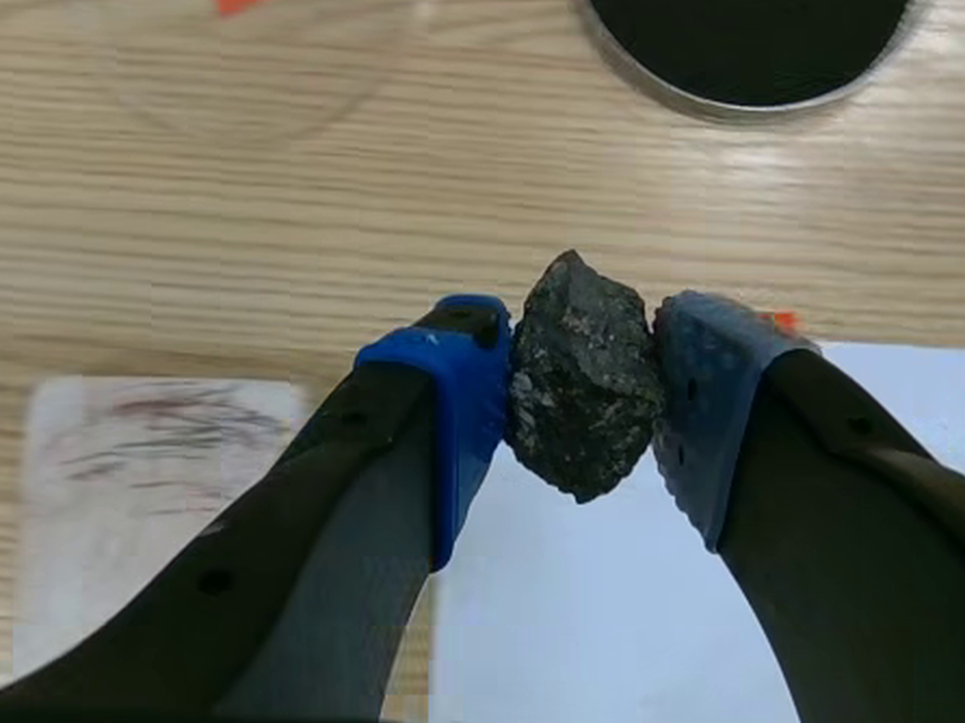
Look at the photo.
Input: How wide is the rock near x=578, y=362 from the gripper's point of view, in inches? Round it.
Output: 1in
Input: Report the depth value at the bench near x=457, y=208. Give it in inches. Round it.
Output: 8in
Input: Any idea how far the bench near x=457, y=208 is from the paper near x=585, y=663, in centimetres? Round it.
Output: 11cm
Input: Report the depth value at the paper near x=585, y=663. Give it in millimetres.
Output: 200mm
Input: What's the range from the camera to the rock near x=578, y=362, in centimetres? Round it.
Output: 12cm
